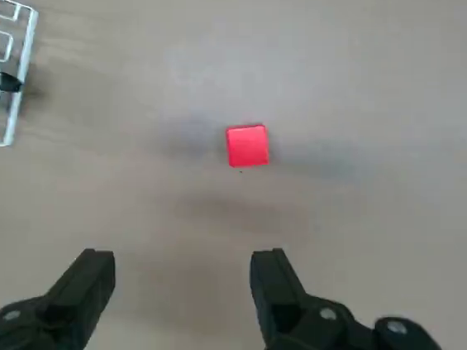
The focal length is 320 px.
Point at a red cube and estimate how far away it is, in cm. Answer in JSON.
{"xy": [247, 145], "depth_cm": 39.2}
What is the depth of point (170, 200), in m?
0.525
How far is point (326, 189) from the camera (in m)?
0.503
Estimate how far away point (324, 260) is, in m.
0.519
